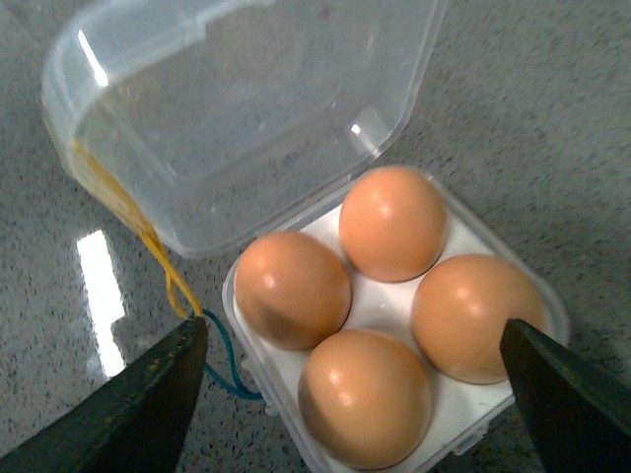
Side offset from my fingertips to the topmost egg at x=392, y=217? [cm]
1.8cm right
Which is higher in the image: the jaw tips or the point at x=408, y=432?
the jaw tips
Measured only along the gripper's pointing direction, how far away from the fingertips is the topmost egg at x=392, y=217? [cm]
roughly 4.5cm
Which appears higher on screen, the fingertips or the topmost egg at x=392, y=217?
the topmost egg at x=392, y=217
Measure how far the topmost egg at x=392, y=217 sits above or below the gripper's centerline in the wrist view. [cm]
0.9cm up
